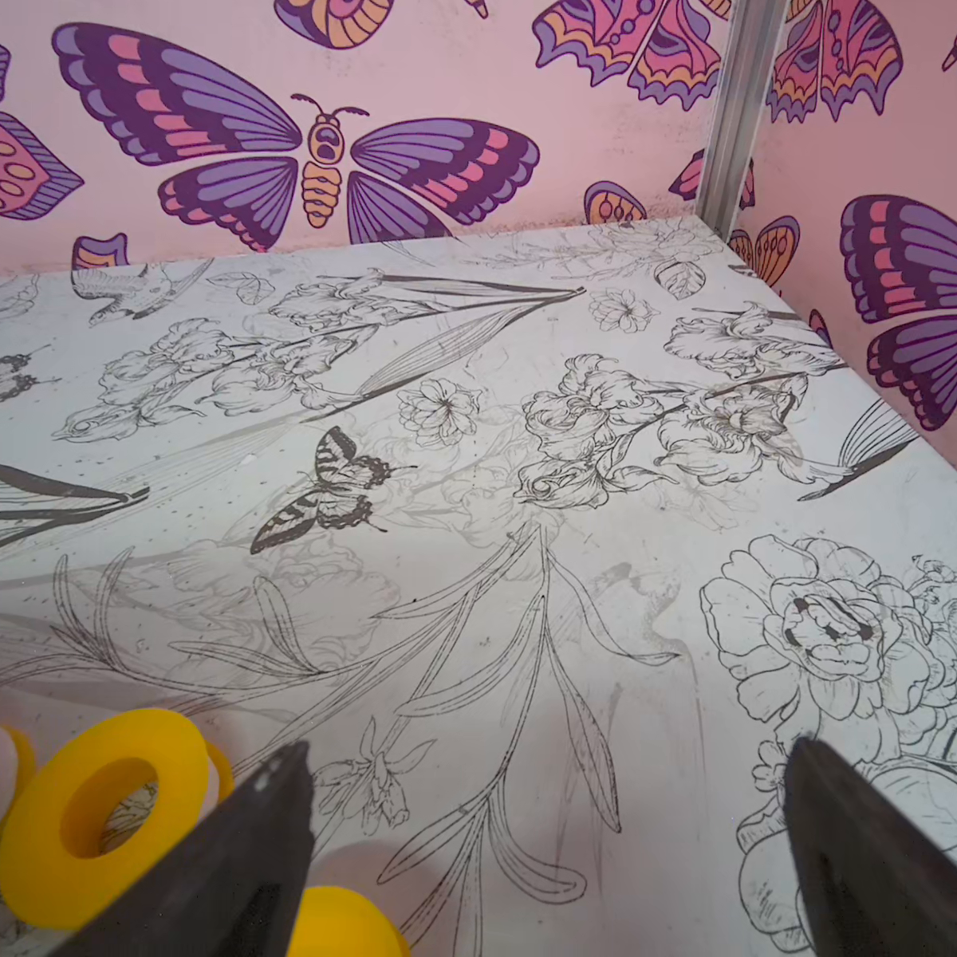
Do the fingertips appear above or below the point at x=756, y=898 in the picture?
Above

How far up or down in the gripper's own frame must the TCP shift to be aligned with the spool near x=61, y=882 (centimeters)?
8.7 cm down

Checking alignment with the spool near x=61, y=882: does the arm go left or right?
Left

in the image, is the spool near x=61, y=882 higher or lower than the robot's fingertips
Lower

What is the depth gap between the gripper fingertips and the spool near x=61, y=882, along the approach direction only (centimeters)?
2.9 cm

